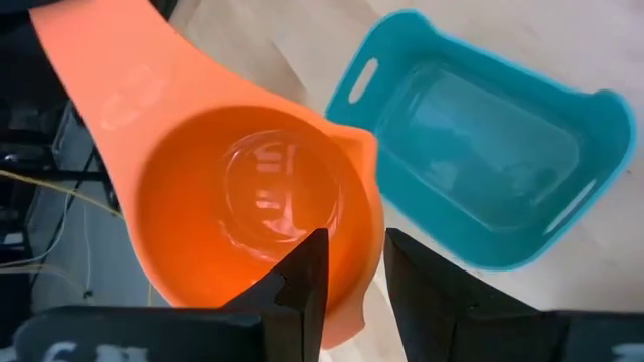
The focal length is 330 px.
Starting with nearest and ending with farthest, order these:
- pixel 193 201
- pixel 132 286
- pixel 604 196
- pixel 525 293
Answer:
pixel 193 201 < pixel 604 196 < pixel 525 293 < pixel 132 286

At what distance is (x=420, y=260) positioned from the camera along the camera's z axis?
0.080 m

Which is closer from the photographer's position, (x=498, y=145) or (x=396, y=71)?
(x=498, y=145)

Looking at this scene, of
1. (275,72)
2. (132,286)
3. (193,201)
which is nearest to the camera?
(193,201)

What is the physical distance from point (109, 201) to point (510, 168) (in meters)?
3.148

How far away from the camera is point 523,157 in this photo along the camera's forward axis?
20.6 centimetres

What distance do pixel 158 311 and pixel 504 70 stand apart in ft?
0.691

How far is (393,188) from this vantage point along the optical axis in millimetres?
220

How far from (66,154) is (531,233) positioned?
415.2 centimetres

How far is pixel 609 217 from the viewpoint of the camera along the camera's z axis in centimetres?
18.3

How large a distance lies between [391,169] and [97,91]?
0.629 ft

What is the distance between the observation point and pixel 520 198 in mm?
206

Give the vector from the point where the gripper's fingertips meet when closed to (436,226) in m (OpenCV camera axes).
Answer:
(0.057, 0.007, 0.087)

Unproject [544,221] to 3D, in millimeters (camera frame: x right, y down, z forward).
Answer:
(131, 22, 192)

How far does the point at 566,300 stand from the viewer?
193 mm

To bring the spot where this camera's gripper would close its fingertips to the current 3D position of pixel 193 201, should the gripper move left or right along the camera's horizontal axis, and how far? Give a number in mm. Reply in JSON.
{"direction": "left", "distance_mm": 57}

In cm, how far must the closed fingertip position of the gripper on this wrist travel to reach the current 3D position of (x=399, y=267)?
2.4

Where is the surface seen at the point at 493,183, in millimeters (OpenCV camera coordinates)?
(113, -1, 216)

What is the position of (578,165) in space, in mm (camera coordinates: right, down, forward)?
(148, -11, 188)

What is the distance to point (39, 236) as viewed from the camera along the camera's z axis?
3.808 metres

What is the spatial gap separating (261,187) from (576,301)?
0.197 meters

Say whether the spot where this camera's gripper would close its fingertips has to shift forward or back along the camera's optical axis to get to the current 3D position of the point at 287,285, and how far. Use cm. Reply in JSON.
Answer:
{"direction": "back", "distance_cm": 4.3}

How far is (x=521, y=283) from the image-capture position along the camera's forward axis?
8.15 inches

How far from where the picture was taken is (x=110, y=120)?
99mm

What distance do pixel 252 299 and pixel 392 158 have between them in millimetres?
211

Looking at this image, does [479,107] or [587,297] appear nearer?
[587,297]

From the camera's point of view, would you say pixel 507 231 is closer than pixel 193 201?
No
